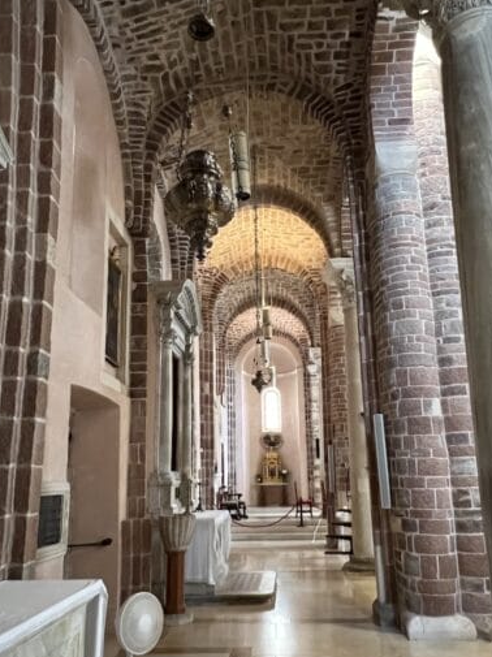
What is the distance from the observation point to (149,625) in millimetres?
2952

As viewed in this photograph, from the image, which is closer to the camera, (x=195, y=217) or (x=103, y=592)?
(x=103, y=592)

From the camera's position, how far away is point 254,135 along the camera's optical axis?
9464 millimetres

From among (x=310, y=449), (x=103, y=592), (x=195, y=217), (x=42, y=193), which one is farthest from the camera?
(x=310, y=449)

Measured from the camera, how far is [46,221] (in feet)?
14.3

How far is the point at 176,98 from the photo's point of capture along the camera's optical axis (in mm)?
7455

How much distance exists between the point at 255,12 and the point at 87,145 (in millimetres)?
2565

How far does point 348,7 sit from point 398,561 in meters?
6.09

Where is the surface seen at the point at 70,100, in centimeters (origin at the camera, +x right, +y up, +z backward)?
(-167, 218, -541)

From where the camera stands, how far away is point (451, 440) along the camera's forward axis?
566cm

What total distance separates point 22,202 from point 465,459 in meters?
4.69

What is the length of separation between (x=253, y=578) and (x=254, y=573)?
0.42m

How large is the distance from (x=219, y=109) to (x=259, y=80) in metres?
1.33

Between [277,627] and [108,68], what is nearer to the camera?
[277,627]

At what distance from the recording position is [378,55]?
20.8 feet

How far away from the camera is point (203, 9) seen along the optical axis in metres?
4.27

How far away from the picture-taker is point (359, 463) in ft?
30.0

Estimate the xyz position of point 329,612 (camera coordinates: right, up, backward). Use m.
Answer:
(0.96, -3.23, -6.30)

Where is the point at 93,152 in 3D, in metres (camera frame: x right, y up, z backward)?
(-1.66, 1.91, -6.13)

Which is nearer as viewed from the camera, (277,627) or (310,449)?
(277,627)

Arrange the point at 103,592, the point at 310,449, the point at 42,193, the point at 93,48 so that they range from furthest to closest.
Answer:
1. the point at 310,449
2. the point at 93,48
3. the point at 42,193
4. the point at 103,592

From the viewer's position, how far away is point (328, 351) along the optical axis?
13310mm

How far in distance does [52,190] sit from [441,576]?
4.89 m
